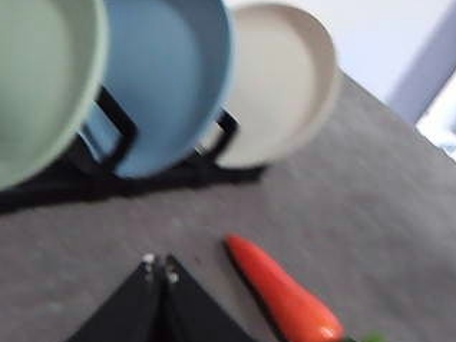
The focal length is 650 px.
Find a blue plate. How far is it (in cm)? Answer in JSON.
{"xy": [172, 45], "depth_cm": 63.0}
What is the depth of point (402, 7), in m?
1.539
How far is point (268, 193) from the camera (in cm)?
71.4
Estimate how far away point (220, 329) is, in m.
0.098
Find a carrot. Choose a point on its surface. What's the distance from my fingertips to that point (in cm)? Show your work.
Where the fingertips would meet: at (159, 278), depth: about 13.3 cm
Carrot: at (310, 328), depth: about 51.3 cm
Ahead = object depth - fingertip depth = 51.3 - 13.3 = 38.0 cm
Right of the fingertips: about 11.8 cm
Down from the fingertips: about 11.6 cm
Total distance = sqrt(ahead^2 + right^2 + down^2) = sqrt(38.0^2 + 11.8^2 + 11.6^2) = 41.4 cm
